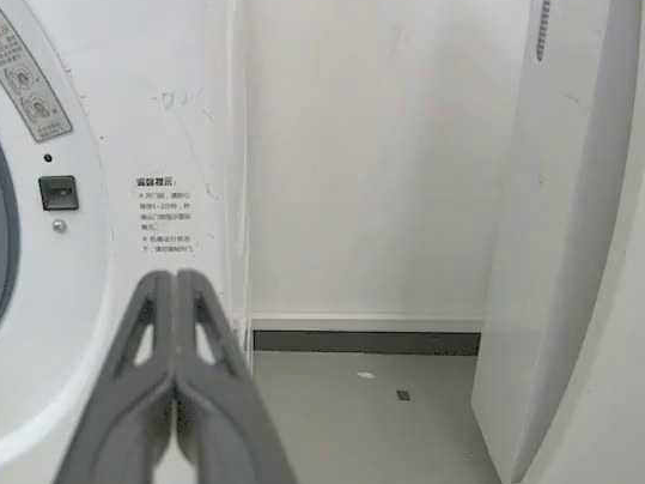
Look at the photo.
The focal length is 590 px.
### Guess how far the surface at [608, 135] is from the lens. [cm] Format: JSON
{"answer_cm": 53.9}

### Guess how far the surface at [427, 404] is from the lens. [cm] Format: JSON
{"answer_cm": 89.6}

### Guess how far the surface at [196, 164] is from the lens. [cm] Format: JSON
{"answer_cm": 31.4}

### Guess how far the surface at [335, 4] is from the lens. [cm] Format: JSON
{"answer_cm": 77.8}

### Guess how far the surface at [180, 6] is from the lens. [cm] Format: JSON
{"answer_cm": 28.0}

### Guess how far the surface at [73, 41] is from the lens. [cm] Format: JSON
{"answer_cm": 28.0}

